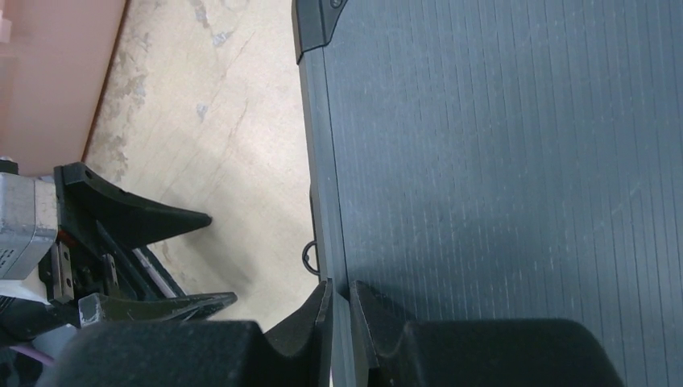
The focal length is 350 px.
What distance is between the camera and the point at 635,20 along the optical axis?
105mm

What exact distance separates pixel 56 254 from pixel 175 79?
0.706ft

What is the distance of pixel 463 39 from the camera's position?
0.418 ft

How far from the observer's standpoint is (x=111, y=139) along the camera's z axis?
1.413ft

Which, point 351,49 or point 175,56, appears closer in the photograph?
point 351,49

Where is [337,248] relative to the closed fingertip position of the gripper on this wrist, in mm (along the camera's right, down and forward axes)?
(-2, -14, 8)

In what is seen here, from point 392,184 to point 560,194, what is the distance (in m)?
0.059

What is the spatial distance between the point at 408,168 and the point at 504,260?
0.158 ft

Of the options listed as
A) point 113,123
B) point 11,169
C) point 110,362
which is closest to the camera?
point 110,362

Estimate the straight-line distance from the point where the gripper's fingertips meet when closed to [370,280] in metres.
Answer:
0.012

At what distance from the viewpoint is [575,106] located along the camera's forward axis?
0.377 feet

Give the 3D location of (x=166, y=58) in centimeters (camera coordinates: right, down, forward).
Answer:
(-19.2, -14.8, 36.7)

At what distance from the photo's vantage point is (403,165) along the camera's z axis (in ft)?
0.456

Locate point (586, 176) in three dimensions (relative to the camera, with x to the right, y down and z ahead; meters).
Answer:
(0.077, -0.007, 0.112)

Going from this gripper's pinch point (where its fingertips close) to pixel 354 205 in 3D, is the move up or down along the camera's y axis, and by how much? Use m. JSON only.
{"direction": "up", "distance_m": 0.033}

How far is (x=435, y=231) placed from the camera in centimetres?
13.3

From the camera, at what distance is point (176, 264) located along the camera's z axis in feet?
1.259

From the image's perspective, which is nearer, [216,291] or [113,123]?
[216,291]

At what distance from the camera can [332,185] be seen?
15.5 cm

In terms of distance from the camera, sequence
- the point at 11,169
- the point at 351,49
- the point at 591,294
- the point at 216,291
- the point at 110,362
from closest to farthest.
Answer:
the point at 110,362 < the point at 591,294 < the point at 351,49 < the point at 11,169 < the point at 216,291

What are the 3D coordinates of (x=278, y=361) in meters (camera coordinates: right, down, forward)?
(-0.006, 0.015, 0.031)

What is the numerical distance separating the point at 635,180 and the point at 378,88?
93mm

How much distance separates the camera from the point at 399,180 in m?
0.140

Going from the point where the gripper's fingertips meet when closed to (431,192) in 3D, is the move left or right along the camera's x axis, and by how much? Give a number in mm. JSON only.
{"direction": "right", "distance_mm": 34}

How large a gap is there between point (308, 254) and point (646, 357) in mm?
224

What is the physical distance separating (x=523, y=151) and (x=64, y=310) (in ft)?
0.885

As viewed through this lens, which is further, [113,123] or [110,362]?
[113,123]
